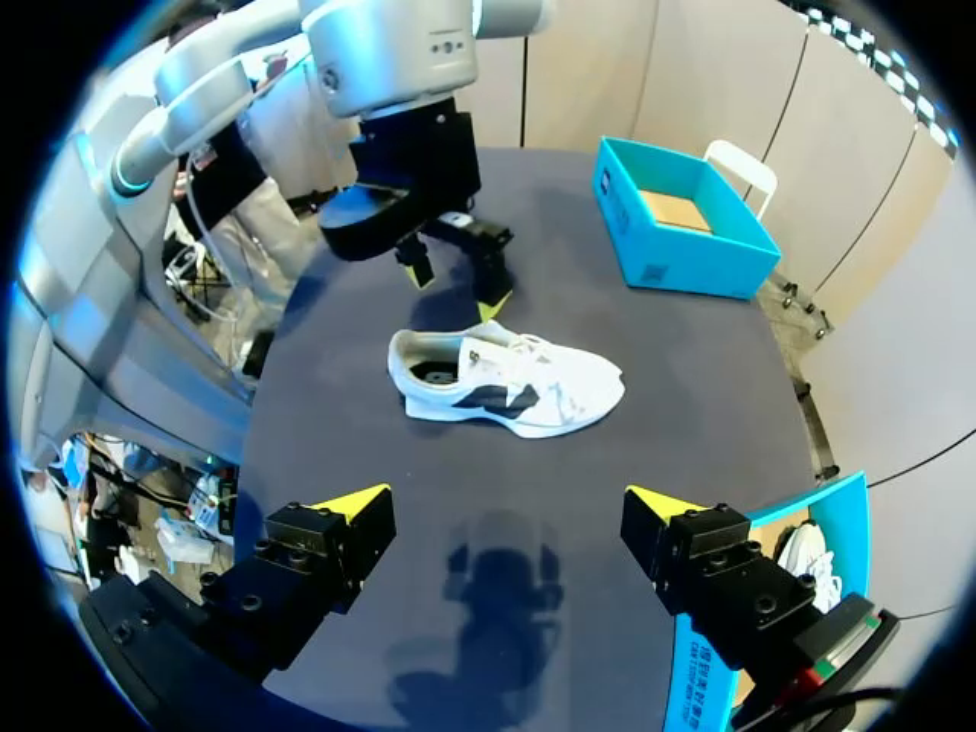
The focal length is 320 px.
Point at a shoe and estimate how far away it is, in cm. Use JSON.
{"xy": [529, 385], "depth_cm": 35.6}
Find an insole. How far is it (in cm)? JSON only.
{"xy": [435, 372], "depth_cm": 40.2}
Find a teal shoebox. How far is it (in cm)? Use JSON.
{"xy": [726, 263], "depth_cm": 44.7}
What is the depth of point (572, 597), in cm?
31.3
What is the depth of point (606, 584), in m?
0.319
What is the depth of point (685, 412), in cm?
42.2
